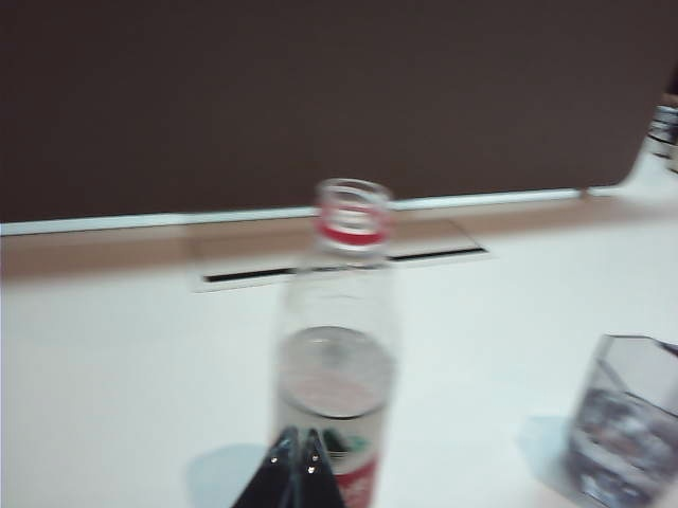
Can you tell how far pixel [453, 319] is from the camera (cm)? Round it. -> I'd estimate 51 centimeters.
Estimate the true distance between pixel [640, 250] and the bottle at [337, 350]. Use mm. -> I get 658 millimeters.
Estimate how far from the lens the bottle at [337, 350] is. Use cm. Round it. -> I'd estimate 22 centimeters.
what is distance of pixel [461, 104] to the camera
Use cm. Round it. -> About 66 centimeters from the camera.
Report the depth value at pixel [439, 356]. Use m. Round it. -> 0.46 meters, roughly.
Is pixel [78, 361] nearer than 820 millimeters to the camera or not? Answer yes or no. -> yes
